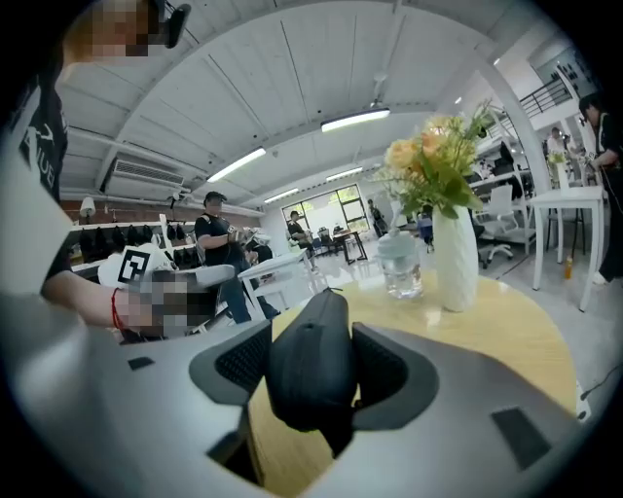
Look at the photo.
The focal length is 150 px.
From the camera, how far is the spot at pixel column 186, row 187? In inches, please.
105.4 in.
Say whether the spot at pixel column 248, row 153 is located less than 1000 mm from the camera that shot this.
Nope.
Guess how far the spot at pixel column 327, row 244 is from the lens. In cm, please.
550.6 cm.
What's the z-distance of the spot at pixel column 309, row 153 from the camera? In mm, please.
3349 mm.
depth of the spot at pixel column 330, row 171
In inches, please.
182.3 in.
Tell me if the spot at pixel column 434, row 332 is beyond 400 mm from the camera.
Nope.
